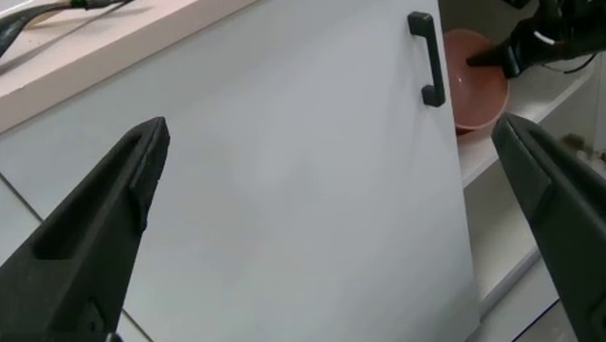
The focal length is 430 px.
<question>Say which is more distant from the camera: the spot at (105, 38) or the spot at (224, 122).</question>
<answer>The farther one is the spot at (224, 122).</answer>
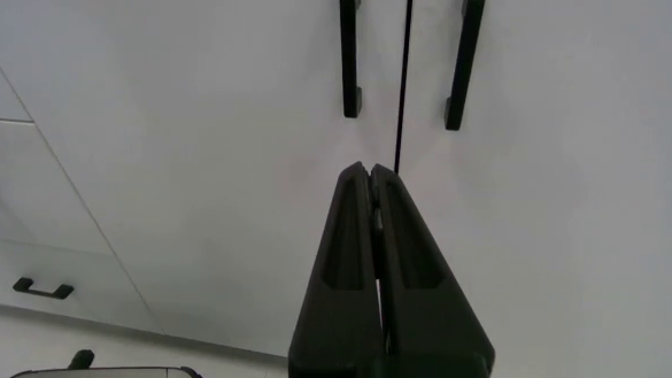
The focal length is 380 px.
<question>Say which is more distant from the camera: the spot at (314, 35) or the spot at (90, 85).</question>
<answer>The farther one is the spot at (90, 85).</answer>
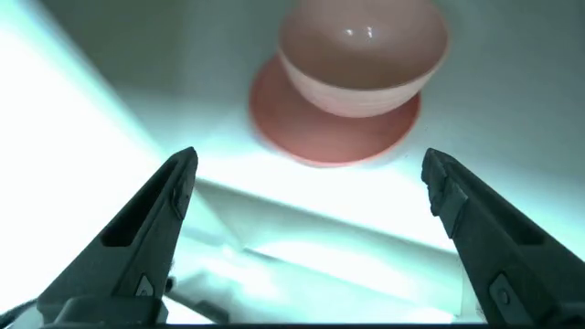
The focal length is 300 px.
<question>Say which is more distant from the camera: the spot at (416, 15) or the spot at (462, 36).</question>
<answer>The farther one is the spot at (462, 36).</answer>
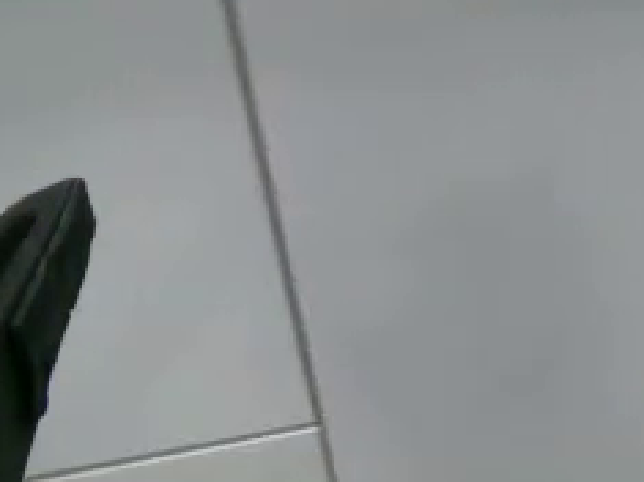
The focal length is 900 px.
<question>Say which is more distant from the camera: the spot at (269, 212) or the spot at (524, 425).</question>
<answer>The farther one is the spot at (524, 425).</answer>
